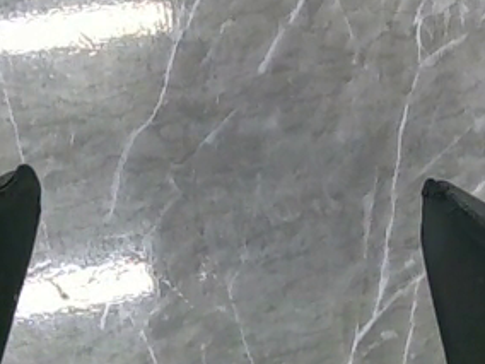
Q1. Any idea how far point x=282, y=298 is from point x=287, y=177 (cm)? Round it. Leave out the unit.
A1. 6

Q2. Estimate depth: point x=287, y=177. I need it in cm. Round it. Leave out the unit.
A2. 34

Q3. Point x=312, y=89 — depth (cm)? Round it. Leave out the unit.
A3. 34

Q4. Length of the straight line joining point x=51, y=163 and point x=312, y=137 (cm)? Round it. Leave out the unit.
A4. 13

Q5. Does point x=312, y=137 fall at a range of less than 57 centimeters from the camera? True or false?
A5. true

